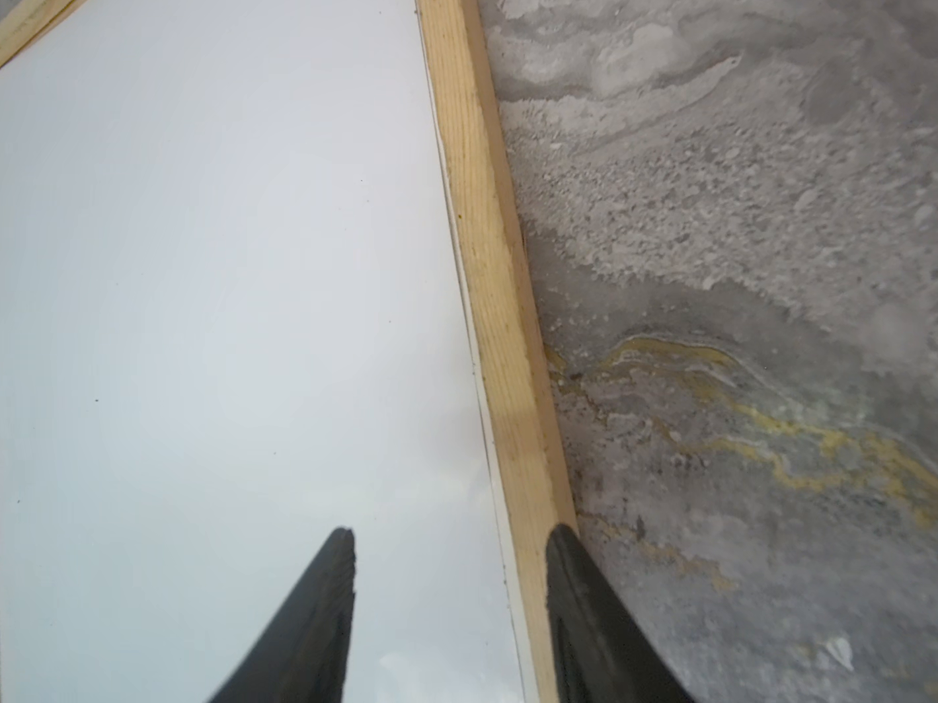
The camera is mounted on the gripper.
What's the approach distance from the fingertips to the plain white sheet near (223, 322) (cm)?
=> 9.5
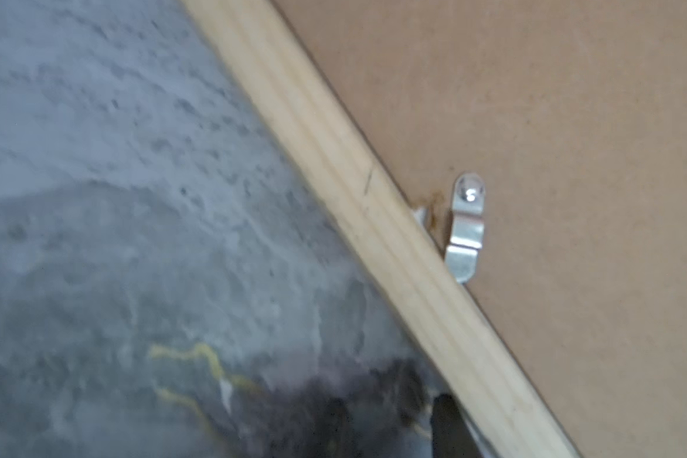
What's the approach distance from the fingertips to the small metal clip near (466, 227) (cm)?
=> 2.8
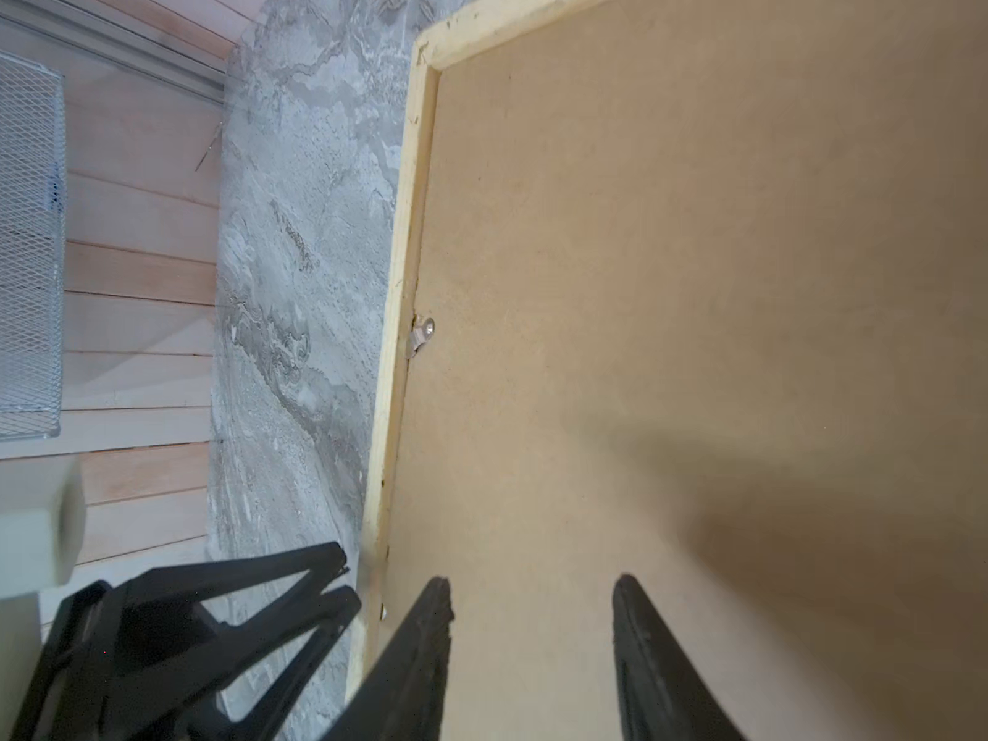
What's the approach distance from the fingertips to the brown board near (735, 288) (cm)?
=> 3.5
